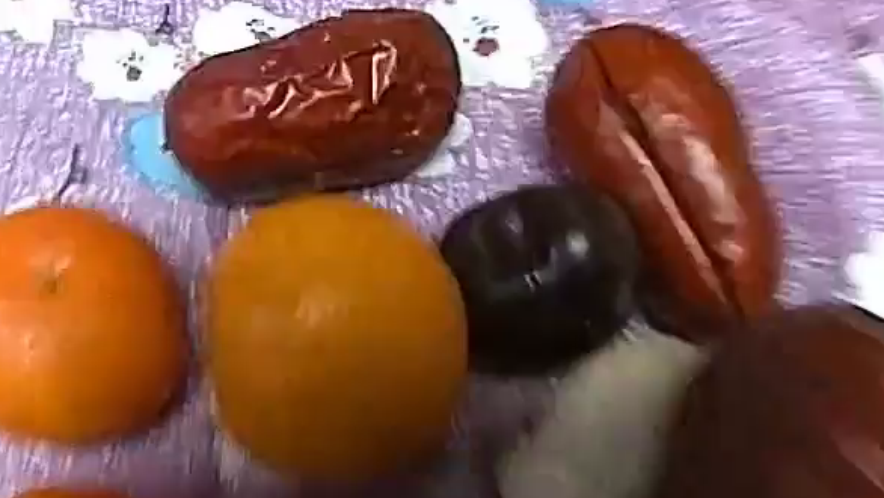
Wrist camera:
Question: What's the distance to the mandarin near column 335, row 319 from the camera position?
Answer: That's 4.0 inches.

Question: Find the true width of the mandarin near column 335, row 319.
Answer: It's about 1.2 inches across.

